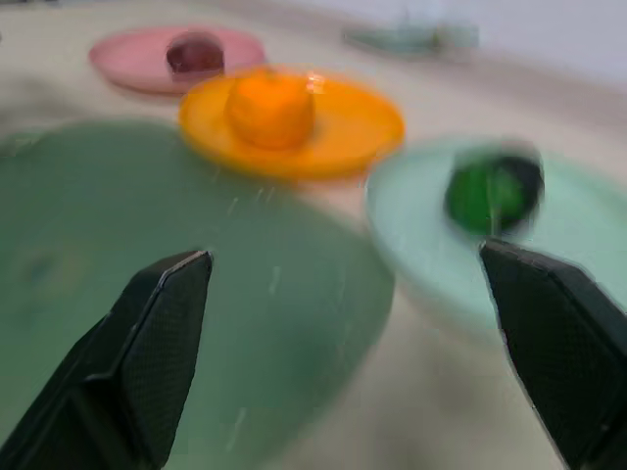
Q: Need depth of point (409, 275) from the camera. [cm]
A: 22.4 centimeters.
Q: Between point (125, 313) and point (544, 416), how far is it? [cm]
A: 8.1 centimeters.
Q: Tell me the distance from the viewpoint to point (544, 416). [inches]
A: 3.0 inches.
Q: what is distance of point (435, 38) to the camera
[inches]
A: 24.0 inches.
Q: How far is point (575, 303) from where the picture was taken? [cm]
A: 6.6 centimeters.
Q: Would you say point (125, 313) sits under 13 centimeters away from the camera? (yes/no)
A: Yes.
